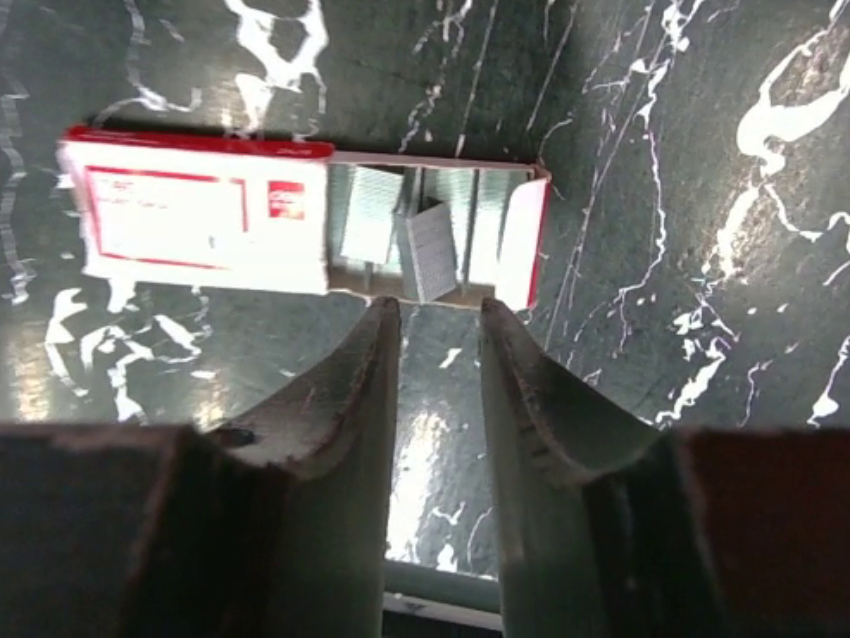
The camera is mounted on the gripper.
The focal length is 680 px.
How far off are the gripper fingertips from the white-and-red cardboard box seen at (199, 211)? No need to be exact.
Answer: 7 centimetres
